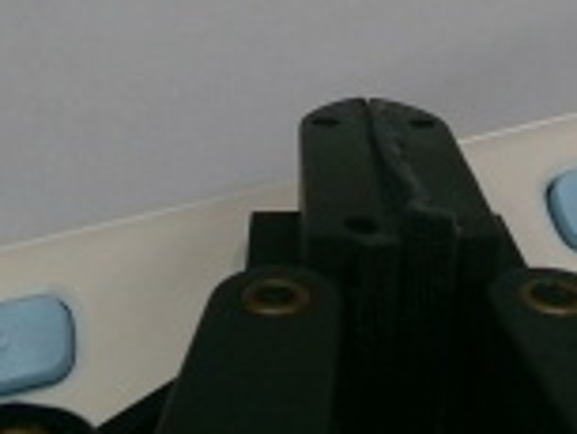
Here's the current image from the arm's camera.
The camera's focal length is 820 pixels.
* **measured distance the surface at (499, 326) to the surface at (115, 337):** 5.6 cm
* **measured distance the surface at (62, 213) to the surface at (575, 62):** 10.1 cm
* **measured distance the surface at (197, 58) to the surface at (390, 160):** 8.1 cm
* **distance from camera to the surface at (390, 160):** 9.1 cm
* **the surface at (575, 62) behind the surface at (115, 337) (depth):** 4.6 cm
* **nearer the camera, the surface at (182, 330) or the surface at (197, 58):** the surface at (182, 330)
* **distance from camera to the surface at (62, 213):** 15.1 cm
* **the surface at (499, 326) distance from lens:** 7.0 cm
